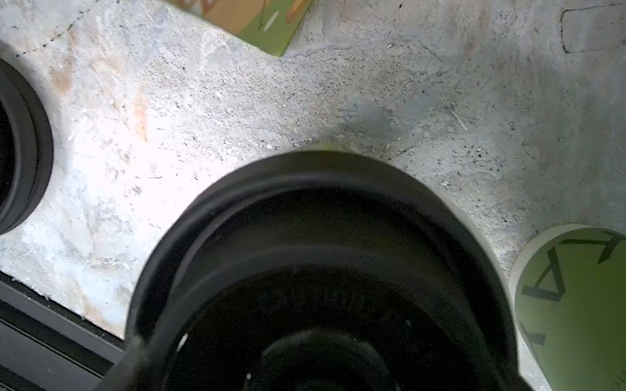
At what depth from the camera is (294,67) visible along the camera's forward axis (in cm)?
19.7

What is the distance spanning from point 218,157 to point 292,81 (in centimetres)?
5.0

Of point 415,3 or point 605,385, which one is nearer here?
point 605,385

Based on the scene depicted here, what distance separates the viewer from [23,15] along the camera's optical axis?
7.46 inches

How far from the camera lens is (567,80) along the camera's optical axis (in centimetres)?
20.0

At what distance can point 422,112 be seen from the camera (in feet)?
0.665

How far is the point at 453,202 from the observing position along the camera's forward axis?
21.4cm

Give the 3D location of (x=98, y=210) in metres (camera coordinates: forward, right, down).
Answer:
(0.213, -0.106, 0.006)

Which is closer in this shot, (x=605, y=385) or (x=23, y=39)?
(x=605, y=385)

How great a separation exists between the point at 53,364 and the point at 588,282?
0.809 ft

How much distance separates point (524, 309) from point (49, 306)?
0.227 metres

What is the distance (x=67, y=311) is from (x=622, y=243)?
0.838 feet

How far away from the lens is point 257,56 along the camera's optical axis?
195mm

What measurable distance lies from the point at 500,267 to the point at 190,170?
159 millimetres

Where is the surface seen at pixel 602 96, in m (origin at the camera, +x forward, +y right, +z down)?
(0.201, 0.136, -0.045)

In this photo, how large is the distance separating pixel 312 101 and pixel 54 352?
177mm

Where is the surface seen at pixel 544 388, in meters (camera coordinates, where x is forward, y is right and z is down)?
(0.237, 0.116, 0.088)

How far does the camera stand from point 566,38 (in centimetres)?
19.5

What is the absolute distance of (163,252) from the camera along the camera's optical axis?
9.6 centimetres

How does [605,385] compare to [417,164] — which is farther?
[417,164]

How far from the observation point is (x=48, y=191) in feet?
0.691
